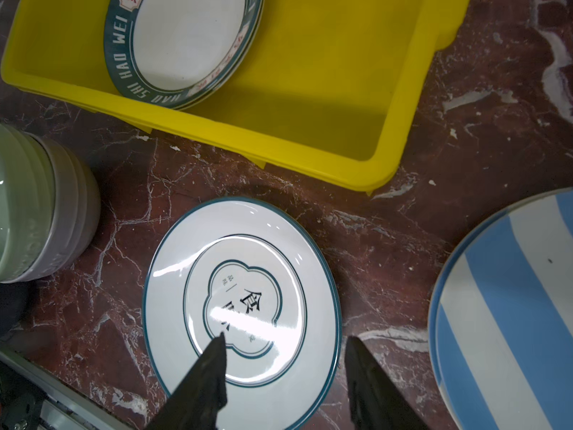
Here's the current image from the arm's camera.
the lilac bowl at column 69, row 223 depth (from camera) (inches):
9.7
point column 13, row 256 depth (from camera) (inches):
8.5
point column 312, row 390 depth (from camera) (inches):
7.8
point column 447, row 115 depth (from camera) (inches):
7.8
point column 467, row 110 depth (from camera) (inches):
7.7
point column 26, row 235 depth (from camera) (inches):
8.6
